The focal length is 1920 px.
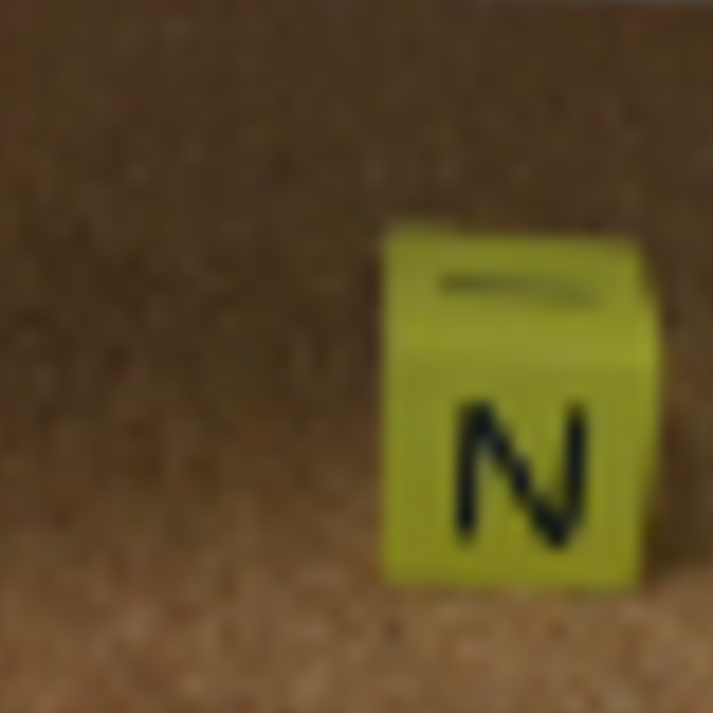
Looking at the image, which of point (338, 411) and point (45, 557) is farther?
point (338, 411)

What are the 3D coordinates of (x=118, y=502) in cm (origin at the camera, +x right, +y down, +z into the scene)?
(-3.3, 2.0, 26.8)

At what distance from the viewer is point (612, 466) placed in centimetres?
24.7

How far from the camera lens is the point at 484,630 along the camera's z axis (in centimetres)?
24.6

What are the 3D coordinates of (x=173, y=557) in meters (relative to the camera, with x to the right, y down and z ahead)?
(-0.024, 0.027, 0.258)

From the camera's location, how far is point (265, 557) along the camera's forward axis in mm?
259

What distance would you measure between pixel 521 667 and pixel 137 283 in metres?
0.12

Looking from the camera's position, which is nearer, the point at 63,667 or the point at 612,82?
the point at 63,667

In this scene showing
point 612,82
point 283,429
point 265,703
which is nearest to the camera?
point 265,703

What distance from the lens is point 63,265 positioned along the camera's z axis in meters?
0.33

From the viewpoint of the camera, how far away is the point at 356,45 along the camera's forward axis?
0.44 m

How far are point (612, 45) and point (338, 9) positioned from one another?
0.07 metres

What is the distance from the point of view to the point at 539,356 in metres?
0.24

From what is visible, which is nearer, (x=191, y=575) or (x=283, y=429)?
(x=191, y=575)

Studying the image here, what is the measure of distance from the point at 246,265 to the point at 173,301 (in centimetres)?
2.0

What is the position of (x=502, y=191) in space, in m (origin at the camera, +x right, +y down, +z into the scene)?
(0.028, -0.032, 0.373)

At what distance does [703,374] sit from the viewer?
31.2 centimetres

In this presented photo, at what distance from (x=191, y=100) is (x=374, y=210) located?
0.204 ft

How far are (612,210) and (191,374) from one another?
4.15 inches

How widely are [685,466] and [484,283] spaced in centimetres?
5.1

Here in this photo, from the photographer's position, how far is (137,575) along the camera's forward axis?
9.99 inches

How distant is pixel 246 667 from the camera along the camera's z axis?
0.24 m

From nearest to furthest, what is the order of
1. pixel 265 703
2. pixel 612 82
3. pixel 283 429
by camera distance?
pixel 265 703 → pixel 283 429 → pixel 612 82
